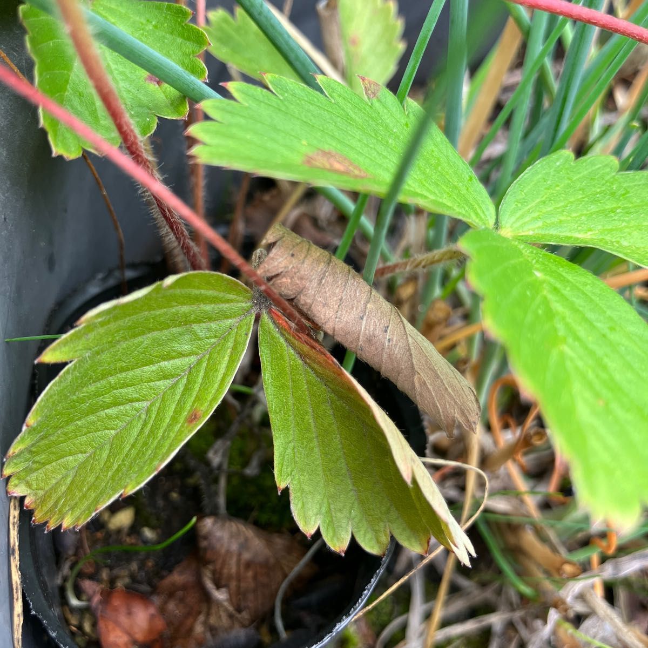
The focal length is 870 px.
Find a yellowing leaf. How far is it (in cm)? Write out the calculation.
Pixel: (127, 392)
Edges: (26, 505), (233, 279)
Apparent span = √((233 − 26)² + (505 − 279)²) = 306 px
Real span ≈ 4.9 cm
Distance = focal length × real span ÷ apparent span = 870 × 4.9 ÷ 306 = 13.9 cm
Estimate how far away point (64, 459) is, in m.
0.14
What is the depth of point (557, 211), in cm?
13.8
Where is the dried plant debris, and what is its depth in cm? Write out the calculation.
Pixel: (368, 326)
Edges: (267, 237), (475, 422)
Apparent span = √((475 − 267)² + (422 − 237)²) = 278 px
Real span ≈ 4.4 cm
Distance = focal length × real span ÷ apparent span = 870 × 4.4 ÷ 278 = 13.8 cm
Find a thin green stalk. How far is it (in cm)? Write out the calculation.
Pixel: (395, 197)
Edges: (342, 365), (431, 90)
Apparent span = √((431 − 342)² + (365 − 90)²) = 289 px
Real span ≈ 3.7 cm
Distance = focal length × real span ÷ apparent span = 870 × 3.7 ÷ 289 = 11.1 cm
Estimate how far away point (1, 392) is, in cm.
14.3
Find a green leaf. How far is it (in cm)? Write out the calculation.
Pixel: (337, 144)
Edges: (205, 108), (485, 191)
Apparent span = √((485 − 205)² + (191 − 108)²) = 292 px
Real span ≈ 4.3 cm
Distance = focal length × real span ÷ apparent span = 870 × 4.3 ÷ 292 = 12.8 cm
